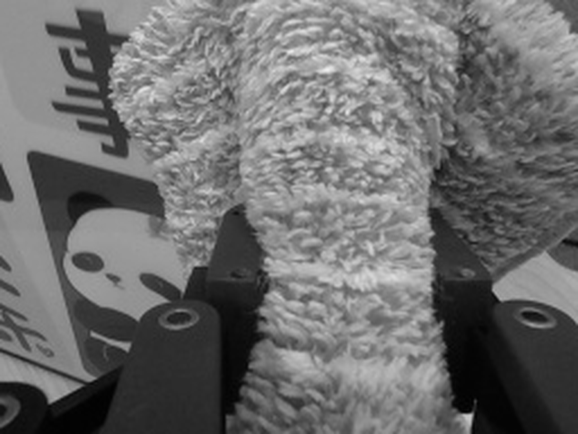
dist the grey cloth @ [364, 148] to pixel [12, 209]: 18.3 centimeters
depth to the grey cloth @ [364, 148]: 7.9 centimeters
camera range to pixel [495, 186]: 9.4 centimeters
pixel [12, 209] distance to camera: 20.7 centimeters
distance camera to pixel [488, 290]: 7.6 centimeters
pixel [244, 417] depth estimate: 7.4 centimeters
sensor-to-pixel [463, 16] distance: 8.1 centimeters
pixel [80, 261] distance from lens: 21.6 centimeters
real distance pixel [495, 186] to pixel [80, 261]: 18.2 centimeters
